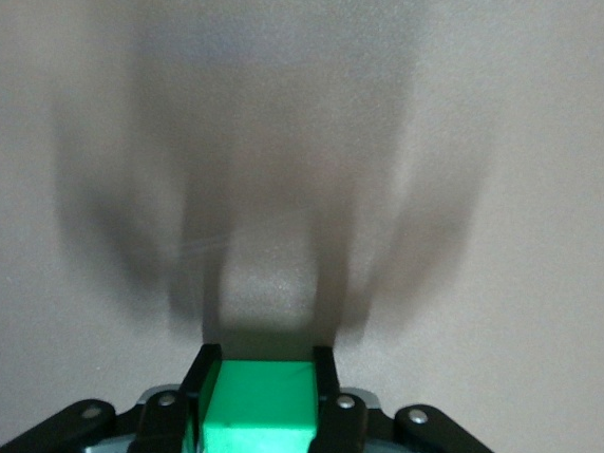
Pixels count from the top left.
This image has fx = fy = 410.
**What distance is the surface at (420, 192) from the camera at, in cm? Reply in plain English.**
Close to 13.6 cm.

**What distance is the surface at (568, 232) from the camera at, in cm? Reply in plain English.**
Close to 13.8 cm.

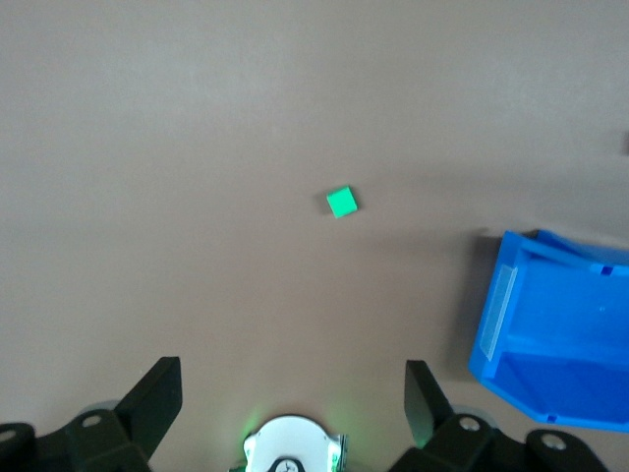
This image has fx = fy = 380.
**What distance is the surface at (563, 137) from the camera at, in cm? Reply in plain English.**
Close to 53.8 cm.

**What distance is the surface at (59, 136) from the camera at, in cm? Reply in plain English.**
Close to 57.9 cm.

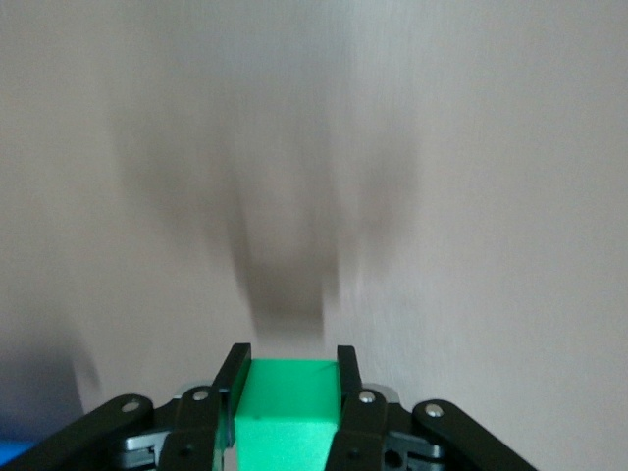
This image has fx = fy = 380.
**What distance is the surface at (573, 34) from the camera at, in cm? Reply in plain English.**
Close to 14.7 cm.

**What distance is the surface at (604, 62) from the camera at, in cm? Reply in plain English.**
Close to 14.8 cm.

